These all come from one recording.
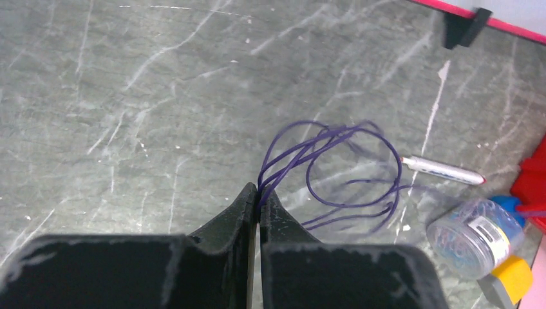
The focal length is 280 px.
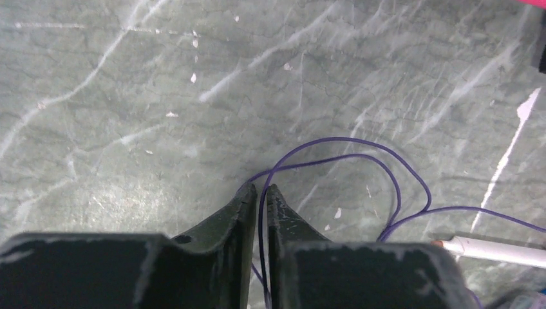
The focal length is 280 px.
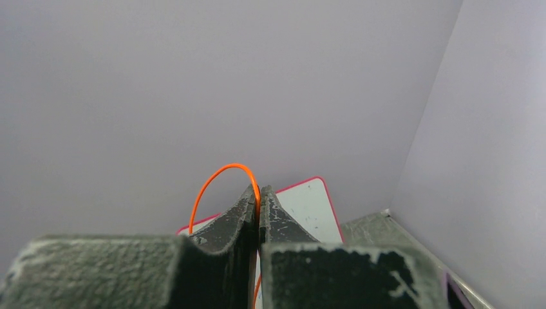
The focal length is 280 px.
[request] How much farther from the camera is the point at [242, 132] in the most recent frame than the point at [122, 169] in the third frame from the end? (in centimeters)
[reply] 43.1 cm.
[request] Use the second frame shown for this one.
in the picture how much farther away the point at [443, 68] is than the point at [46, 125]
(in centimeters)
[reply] About 2.8 cm.
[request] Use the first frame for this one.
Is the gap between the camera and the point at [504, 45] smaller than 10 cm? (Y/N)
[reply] N.
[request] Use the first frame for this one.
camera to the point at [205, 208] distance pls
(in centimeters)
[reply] About 23.5 cm.
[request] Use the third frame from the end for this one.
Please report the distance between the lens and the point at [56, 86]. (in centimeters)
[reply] About 20.1 cm.
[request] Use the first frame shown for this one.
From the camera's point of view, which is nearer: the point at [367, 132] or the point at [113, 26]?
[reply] The point at [113, 26].
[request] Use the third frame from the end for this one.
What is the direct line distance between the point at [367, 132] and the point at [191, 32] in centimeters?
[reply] About 17.9 cm.
